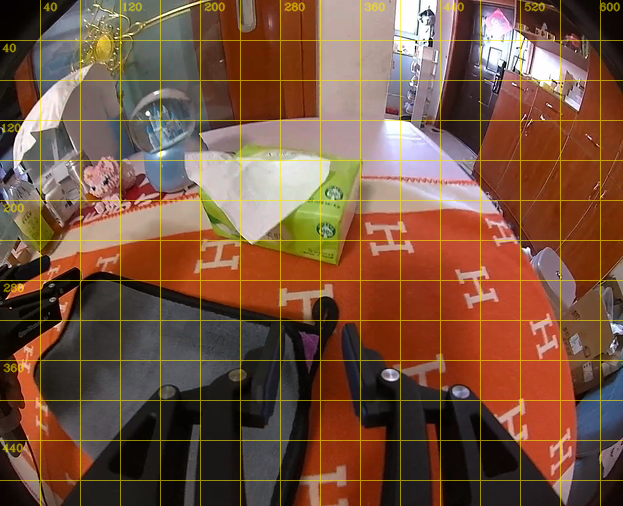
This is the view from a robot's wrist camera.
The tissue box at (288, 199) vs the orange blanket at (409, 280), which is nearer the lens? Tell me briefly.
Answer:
The tissue box, I think.
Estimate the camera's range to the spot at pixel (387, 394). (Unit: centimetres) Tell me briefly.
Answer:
It's 7.2 centimetres away.
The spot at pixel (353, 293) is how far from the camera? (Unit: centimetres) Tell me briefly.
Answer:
Approximately 20.2 centimetres.
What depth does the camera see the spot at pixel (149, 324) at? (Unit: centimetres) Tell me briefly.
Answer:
Close to 17.4 centimetres.
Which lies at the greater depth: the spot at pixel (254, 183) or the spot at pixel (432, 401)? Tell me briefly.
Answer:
The spot at pixel (254, 183), by depth.
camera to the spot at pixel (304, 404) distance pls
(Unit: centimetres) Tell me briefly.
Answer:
Maybe 13.4 centimetres.
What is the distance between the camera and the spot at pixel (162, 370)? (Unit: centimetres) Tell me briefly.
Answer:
Estimated at 15.3 centimetres.
